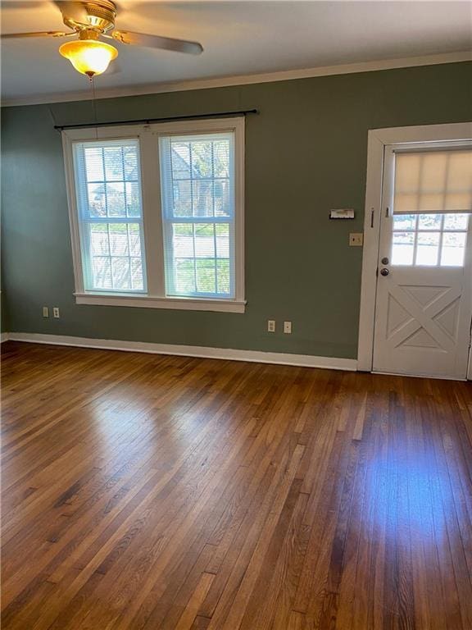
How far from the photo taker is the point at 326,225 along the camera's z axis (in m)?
3.79

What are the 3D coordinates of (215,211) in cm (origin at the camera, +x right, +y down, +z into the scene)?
(-21, -102, 409)

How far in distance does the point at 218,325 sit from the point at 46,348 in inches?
82.0

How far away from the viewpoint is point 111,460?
249 centimetres

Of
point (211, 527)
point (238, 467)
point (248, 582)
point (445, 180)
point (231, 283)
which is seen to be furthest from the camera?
point (231, 283)

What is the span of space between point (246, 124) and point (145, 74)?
3.17 feet

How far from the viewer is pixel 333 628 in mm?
1441

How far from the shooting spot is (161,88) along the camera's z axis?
3961 mm

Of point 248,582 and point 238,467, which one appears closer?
point 248,582

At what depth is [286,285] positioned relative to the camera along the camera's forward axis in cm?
400

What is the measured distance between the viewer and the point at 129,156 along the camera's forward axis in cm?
424

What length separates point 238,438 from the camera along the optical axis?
8.97 feet

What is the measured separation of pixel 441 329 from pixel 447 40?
2.22 m

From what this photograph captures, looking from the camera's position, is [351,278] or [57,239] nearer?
[351,278]

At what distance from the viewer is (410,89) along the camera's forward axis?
3.38 meters

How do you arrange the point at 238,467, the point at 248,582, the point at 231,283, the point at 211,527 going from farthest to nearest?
the point at 231,283, the point at 238,467, the point at 211,527, the point at 248,582

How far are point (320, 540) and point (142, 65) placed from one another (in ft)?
11.7

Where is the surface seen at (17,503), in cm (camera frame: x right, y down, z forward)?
(-110, 95, 210)

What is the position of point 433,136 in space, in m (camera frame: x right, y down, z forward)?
(1.60, -1.45, 3.37)

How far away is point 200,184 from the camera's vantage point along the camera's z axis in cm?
409

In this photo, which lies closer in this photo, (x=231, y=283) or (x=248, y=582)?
(x=248, y=582)

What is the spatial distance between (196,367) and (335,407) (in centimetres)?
149

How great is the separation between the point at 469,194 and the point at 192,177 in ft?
8.06
